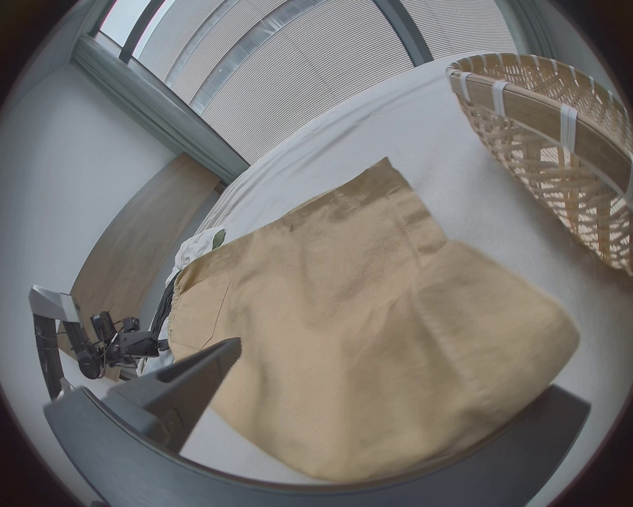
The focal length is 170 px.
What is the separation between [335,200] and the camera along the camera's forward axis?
17.4 centimetres

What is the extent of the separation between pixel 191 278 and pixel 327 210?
0.31 meters

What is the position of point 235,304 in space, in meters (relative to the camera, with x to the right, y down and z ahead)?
(-0.094, 0.058, 0.183)

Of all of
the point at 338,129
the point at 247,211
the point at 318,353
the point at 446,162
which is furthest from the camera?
the point at 247,211

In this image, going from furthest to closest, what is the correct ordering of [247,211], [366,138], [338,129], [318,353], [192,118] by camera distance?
[192,118], [247,211], [338,129], [366,138], [318,353]

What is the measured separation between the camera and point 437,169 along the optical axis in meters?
0.13

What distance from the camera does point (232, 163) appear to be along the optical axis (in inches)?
44.01

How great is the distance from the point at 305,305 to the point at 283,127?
1.25 meters

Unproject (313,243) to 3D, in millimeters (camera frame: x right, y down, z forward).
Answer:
(-3, -10, 163)

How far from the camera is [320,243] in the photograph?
0.16m

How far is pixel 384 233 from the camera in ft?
0.40

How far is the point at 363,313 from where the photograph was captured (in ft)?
0.33

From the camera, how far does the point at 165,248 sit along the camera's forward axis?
2.621 feet

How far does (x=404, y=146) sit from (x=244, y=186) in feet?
2.29

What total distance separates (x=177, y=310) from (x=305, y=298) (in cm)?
30.4

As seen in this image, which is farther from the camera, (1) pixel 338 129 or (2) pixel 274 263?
(1) pixel 338 129

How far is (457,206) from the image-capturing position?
0.338ft

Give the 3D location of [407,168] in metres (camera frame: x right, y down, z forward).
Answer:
(0.097, -0.092, 0.157)

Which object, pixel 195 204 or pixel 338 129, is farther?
pixel 195 204

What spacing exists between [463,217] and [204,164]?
152.7 centimetres

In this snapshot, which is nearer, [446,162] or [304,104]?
[446,162]

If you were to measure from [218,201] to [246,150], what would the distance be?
459 mm

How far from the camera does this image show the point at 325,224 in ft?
0.55
